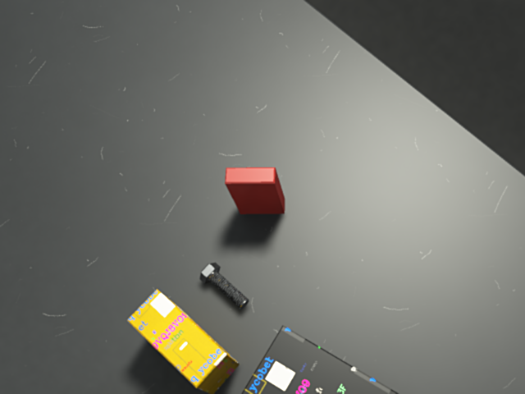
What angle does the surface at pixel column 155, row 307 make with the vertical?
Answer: approx. 90 deg
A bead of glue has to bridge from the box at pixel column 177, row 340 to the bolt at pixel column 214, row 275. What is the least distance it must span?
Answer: approx. 2.1cm
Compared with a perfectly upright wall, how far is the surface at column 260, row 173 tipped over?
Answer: approx. 90 deg
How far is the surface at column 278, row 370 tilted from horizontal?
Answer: approx. 0 deg
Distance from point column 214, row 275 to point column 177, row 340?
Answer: approx. 5.9cm
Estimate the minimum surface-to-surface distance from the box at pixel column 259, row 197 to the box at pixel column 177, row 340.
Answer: approx. 7.1cm
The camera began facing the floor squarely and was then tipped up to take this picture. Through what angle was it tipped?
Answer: approx. 22 deg
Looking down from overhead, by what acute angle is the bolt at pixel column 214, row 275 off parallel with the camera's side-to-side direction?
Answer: approx. 43 deg
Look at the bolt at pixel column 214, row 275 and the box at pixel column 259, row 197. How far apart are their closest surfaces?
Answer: approx. 3.7cm
